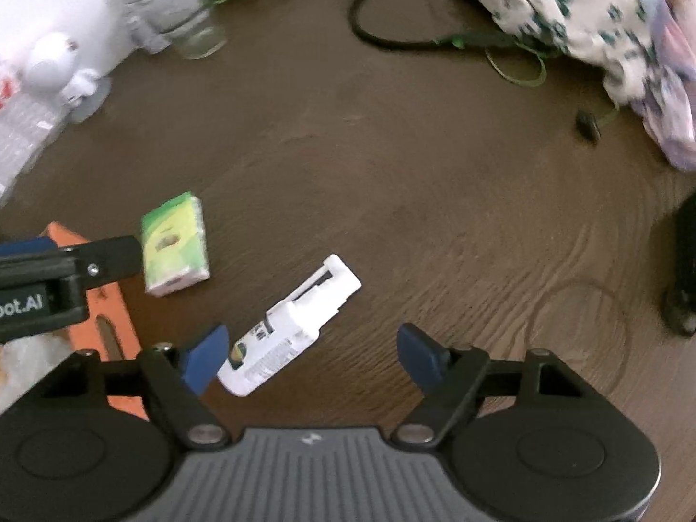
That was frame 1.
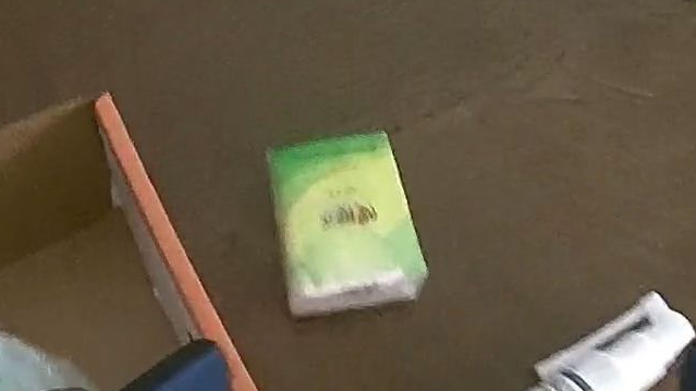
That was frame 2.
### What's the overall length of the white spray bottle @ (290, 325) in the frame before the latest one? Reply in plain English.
The longest side of the white spray bottle @ (290, 325) in the frame before the latest one is approximately 9.8 centimeters.

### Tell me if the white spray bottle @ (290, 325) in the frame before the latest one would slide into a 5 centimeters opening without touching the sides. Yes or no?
yes

